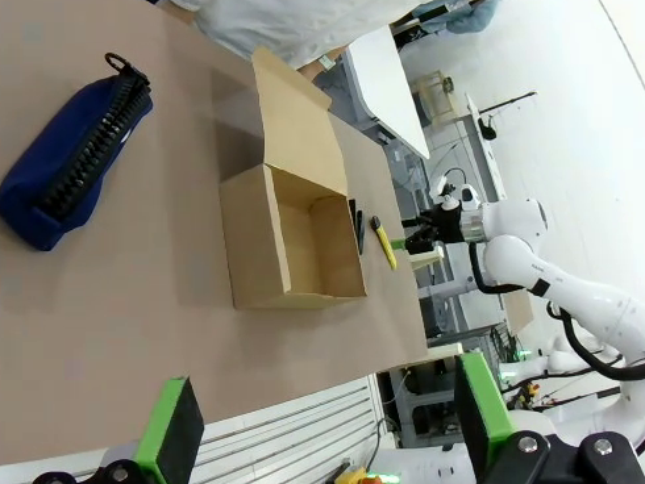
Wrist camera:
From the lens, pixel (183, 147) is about 0.63 m away.
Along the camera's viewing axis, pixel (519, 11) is 4.26 m out.
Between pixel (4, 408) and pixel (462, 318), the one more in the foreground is pixel (4, 408).
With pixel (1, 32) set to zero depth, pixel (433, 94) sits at 3.88 m.
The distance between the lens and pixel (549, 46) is 4.08 m.
